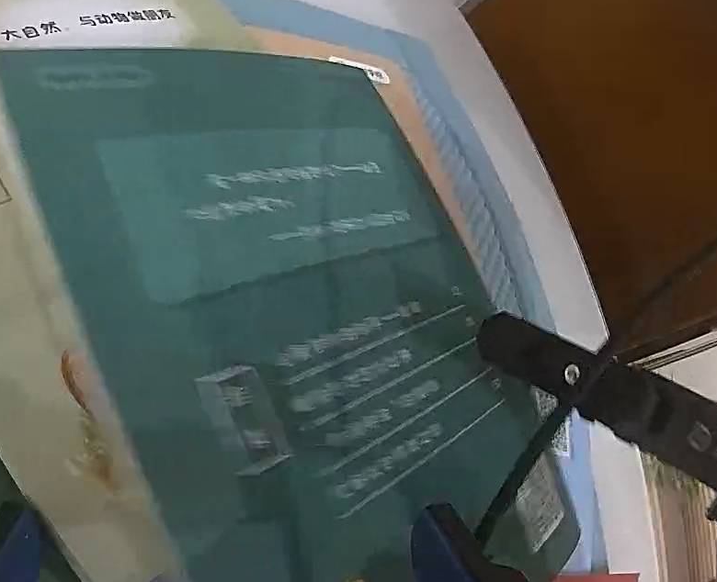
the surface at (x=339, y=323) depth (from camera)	15.9cm
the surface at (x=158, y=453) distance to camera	11.1cm
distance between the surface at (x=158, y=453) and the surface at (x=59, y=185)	6.8cm
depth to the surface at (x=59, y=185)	12.0cm
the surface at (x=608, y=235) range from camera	41.8cm
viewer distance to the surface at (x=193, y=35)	19.1cm
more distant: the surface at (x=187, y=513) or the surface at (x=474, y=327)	the surface at (x=474, y=327)
